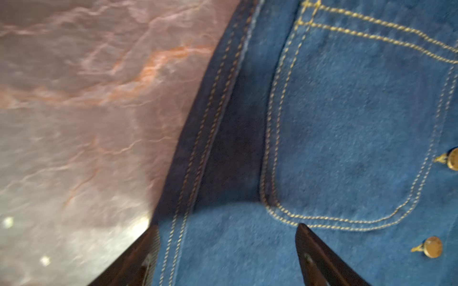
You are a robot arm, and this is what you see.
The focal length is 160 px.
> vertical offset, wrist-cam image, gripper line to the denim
5.3 centimeters up.
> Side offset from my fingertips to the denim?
6.0 centimeters right.
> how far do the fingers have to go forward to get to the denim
3.1 centimeters.
